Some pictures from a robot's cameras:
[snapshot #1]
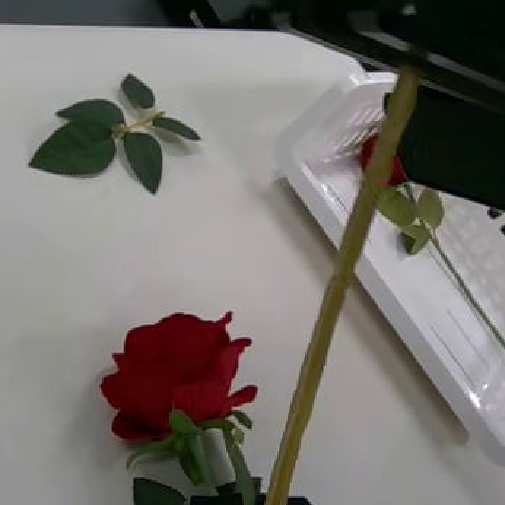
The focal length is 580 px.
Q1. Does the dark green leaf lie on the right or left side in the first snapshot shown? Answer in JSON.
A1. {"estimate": "left"}

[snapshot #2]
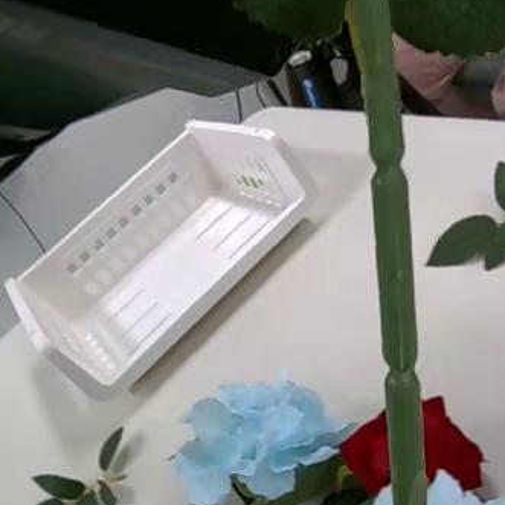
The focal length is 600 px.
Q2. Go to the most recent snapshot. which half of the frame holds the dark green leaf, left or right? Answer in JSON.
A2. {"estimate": "right"}

